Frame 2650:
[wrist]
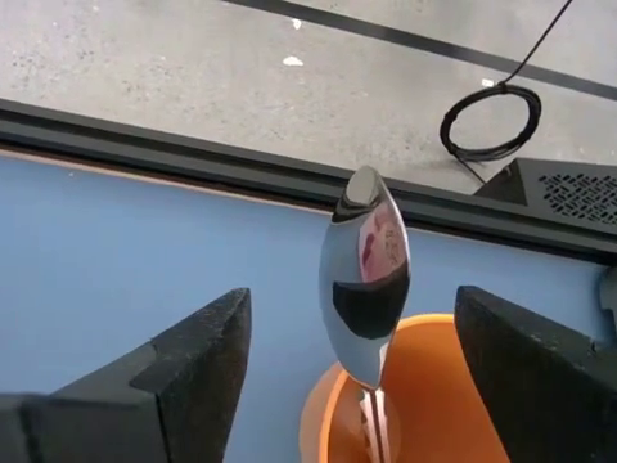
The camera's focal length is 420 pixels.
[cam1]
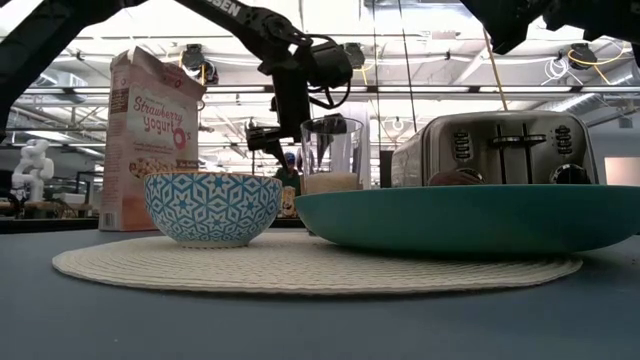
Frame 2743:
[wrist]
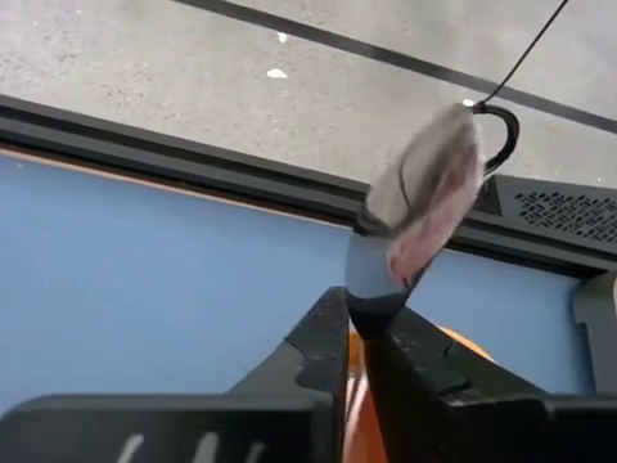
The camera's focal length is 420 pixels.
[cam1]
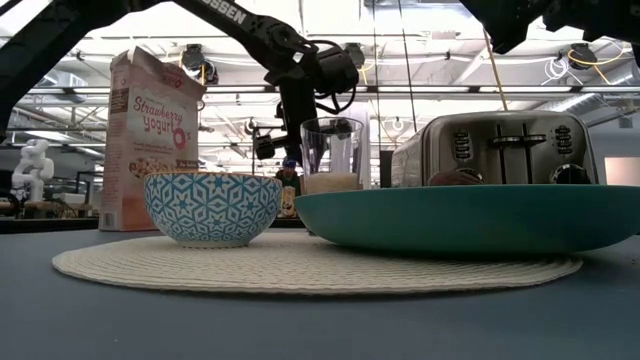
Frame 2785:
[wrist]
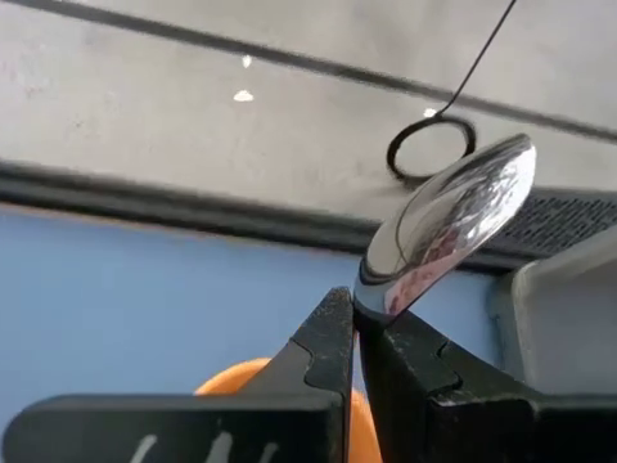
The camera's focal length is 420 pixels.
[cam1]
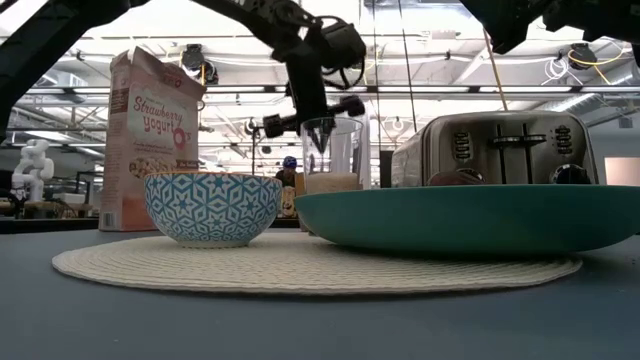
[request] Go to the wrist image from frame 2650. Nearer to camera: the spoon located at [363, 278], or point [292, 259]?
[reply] the spoon located at [363, 278]
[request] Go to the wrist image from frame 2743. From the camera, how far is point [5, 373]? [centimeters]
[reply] 17.1 cm
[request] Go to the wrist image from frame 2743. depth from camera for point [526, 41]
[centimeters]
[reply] 161.7 cm
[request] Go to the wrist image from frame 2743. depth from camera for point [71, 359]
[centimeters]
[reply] 17.8 cm
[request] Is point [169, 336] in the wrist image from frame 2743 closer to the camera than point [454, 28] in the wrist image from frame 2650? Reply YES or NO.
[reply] YES
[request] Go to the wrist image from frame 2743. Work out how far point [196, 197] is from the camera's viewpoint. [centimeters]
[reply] 21.5 cm
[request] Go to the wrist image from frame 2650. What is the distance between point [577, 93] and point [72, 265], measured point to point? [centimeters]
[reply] 170.3 cm
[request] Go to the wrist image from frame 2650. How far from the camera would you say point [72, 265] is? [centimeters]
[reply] 20.3 cm
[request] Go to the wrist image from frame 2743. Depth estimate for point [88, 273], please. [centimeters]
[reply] 19.1 cm
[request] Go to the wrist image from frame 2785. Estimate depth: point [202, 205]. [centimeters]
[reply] 24.3 cm
